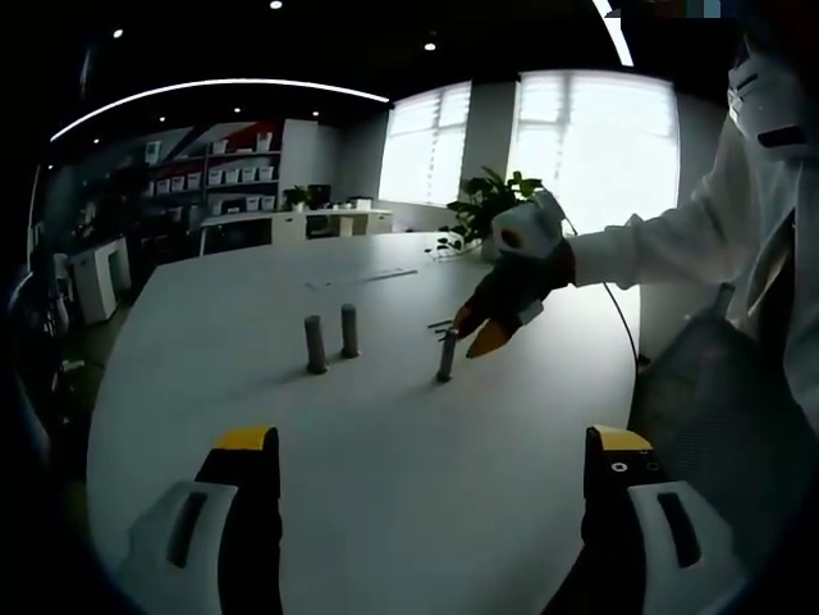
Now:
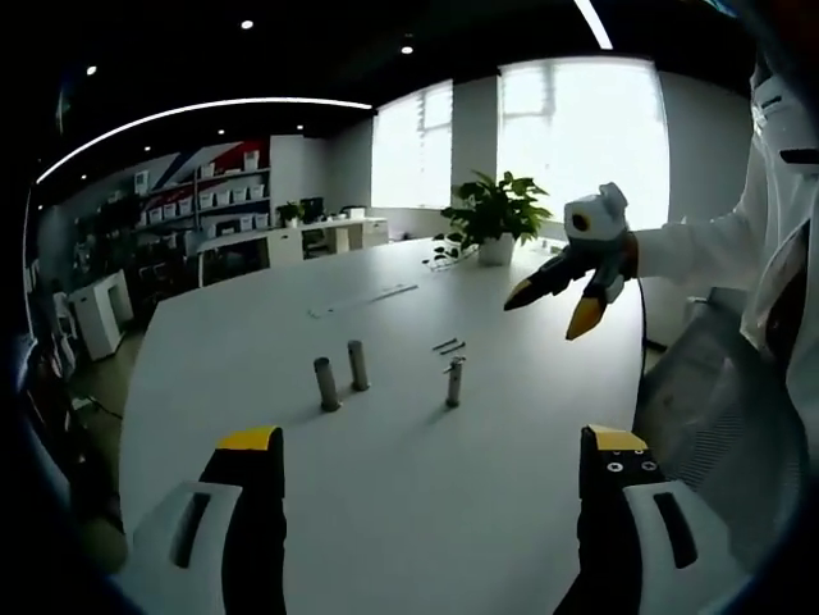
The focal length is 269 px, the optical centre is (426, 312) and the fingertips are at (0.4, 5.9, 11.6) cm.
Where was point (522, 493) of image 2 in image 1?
[514, 474]
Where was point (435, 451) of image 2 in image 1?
[422, 422]
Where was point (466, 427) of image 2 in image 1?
[458, 400]
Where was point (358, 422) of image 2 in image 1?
[346, 387]
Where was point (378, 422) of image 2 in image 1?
[366, 389]
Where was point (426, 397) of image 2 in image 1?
[417, 370]
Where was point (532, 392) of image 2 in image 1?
[527, 376]
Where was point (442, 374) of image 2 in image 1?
[435, 349]
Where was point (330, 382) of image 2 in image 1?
[319, 346]
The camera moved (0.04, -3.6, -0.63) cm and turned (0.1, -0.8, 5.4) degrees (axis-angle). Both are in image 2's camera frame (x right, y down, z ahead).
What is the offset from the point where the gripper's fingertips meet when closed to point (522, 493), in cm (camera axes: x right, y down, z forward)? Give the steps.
Same point in image 1: (514, 474)
Lens distortion: too large to triangulate
Depth: about 19.6 cm
Right of the camera: about 8.9 cm
Down from the camera: about 16.7 cm
Offset = (right, down, depth) - fingertips = (8.9, 16.7, 19.6) - (0.4, 5.9, 11.6) = (8.5, 10.8, 8.0) cm
Between the fingers? no
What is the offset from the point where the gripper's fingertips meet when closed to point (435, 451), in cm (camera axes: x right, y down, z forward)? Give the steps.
Same point in image 1: (422, 422)
Lens distortion: too large to triangulate
Depth: about 25.0 cm
Right of the camera: about 0.9 cm
Down from the camera: about 14.2 cm
Offset = (right, down, depth) - fingertips = (0.9, 14.2, 25.0) - (0.4, 5.9, 11.6) = (0.5, 8.3, 13.4) cm
Between the fingers? no
